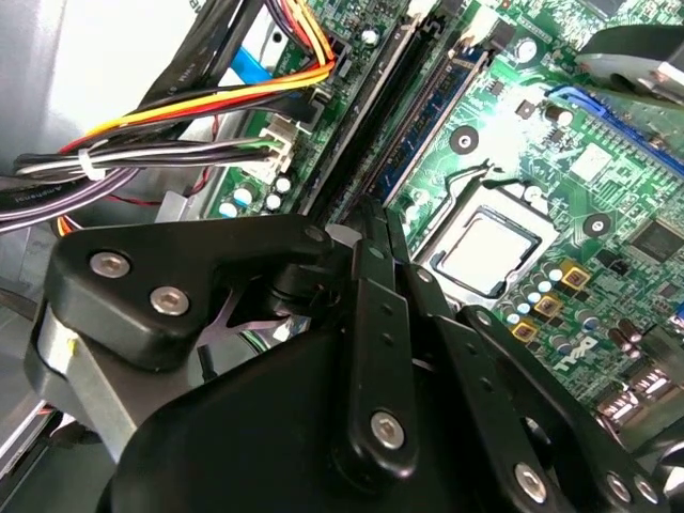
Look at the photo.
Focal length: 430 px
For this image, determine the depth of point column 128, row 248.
8.1 centimeters
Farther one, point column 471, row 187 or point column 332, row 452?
point column 471, row 187
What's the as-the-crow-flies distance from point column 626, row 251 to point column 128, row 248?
20.9 centimeters
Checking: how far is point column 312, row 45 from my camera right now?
12.8 centimeters
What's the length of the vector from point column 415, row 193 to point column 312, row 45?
8.0 centimeters
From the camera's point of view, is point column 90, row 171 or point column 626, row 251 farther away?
point column 626, row 251
